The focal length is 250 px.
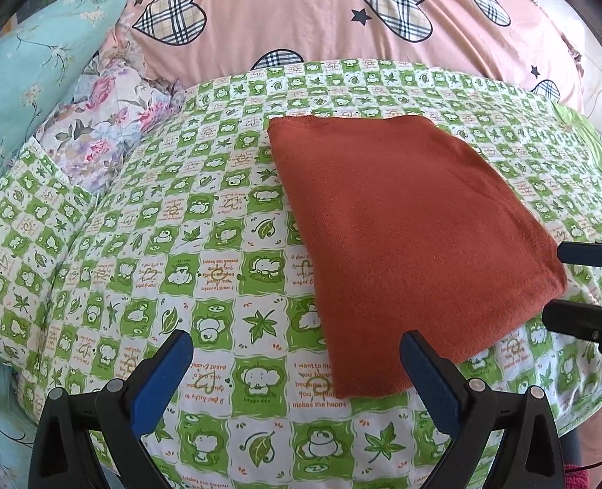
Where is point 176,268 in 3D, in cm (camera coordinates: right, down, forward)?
(-12.2, 2.2, 22.3)

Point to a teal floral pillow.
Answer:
(25, 76)

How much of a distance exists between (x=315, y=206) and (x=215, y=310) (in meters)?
0.12

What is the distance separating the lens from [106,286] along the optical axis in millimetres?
217

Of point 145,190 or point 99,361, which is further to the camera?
point 145,190

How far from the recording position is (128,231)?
0.27m

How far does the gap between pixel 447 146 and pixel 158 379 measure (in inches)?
13.01

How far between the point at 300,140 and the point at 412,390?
273 mm

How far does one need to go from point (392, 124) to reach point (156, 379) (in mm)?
355

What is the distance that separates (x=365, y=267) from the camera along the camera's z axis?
6.29 inches

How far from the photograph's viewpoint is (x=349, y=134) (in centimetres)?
28.1

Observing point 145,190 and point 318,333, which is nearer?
point 318,333

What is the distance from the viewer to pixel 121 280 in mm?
220

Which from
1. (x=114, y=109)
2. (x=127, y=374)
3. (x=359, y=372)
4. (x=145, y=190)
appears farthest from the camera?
(x=114, y=109)

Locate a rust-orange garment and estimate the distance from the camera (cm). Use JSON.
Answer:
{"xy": [402, 239], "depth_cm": 17.2}

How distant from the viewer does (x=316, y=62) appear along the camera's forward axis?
0.44 metres

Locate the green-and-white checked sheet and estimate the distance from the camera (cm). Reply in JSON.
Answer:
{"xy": [204, 246], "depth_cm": 23.4}

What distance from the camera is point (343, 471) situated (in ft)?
0.35

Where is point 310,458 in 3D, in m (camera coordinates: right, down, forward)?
(0.007, 0.133, 0.114)

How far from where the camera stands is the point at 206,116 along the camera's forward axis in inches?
16.47
